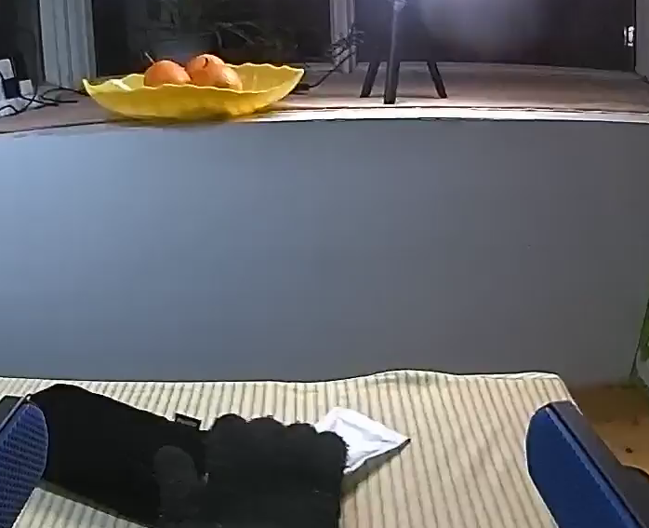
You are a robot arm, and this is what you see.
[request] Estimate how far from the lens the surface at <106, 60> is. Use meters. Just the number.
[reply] 1.352
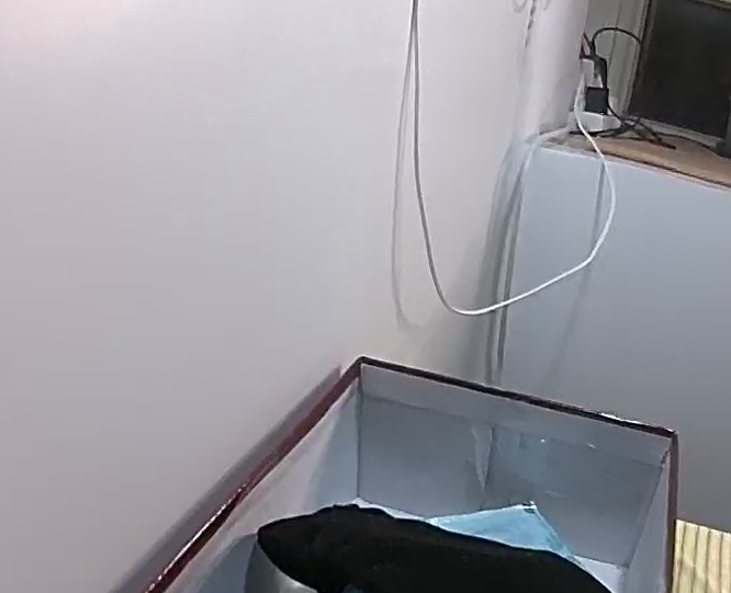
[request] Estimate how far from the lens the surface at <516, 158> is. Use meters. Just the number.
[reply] 0.647
